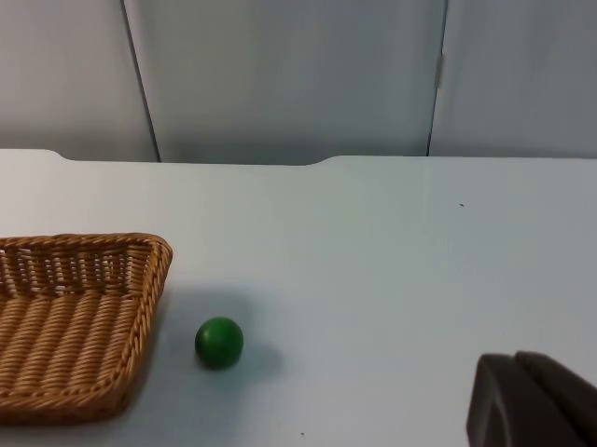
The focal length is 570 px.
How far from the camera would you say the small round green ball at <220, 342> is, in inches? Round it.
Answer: About 20 inches from the camera.
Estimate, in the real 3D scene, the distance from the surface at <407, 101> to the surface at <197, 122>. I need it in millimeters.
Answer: Somewhere around 302 millimeters.
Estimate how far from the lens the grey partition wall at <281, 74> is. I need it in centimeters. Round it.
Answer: Around 78 centimeters.
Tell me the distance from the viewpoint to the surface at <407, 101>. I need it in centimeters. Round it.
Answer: It's roughly 78 centimeters from the lens.
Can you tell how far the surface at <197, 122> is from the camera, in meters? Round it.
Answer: Estimated at 0.84 meters.
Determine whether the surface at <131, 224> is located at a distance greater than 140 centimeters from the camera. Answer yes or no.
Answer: no
